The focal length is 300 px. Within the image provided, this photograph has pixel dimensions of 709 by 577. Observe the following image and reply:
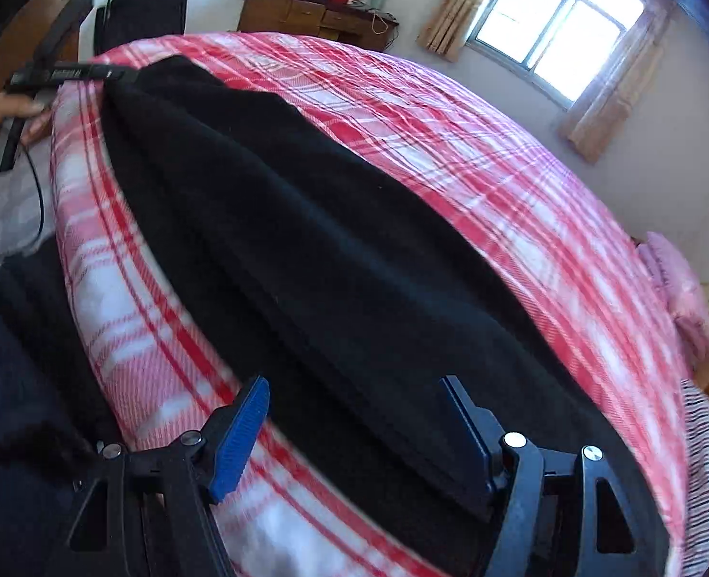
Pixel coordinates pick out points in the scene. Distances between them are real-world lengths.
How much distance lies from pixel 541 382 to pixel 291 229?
0.606ft

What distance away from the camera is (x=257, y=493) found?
0.096 metres

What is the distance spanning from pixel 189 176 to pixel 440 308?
178 mm

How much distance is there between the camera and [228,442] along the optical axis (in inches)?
2.66

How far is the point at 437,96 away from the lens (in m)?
0.634

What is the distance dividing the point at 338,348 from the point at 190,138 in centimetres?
18.4

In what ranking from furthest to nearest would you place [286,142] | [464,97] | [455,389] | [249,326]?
1. [464,97]
2. [286,142]
3. [249,326]
4. [455,389]

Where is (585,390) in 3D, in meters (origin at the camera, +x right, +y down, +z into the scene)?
(0.193, 0.083, 0.179)

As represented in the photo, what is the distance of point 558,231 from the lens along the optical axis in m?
0.368

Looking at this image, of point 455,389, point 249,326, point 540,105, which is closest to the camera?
point 455,389

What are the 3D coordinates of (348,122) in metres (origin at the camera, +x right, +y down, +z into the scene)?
(-0.006, -0.195, 0.308)

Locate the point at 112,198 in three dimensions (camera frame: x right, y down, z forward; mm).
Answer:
(-173, -67, 152)

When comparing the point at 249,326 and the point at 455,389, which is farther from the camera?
the point at 249,326

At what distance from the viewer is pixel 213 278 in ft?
0.461

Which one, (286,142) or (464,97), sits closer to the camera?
(286,142)

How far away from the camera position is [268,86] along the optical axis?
1.038 ft

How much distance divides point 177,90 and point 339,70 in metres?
0.367

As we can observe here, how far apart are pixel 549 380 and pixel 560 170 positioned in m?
1.063

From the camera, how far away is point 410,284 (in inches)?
6.53

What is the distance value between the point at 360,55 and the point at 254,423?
2.897 ft

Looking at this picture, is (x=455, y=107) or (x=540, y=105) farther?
(x=540, y=105)

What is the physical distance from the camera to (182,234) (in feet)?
0.495

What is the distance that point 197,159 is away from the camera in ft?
0.548
